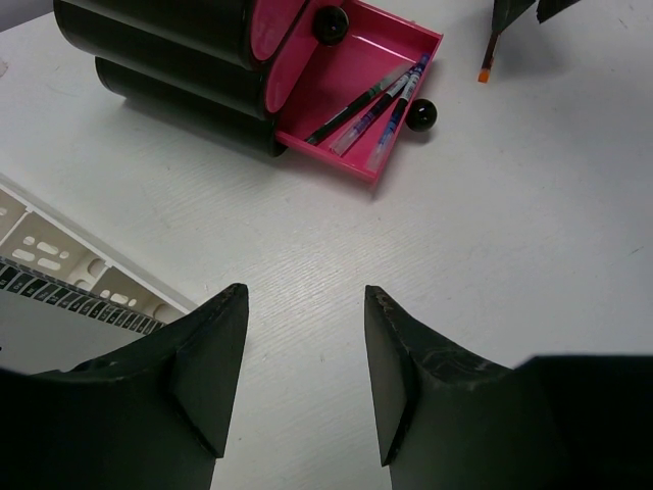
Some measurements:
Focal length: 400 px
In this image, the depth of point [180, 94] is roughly 14.1 inches.
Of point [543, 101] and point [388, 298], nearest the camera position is point [388, 298].
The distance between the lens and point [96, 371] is 2.8 inches.
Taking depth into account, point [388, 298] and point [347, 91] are 13.2 inches apart.
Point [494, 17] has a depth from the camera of 15.5 inches.
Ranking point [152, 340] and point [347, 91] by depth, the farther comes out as point [347, 91].
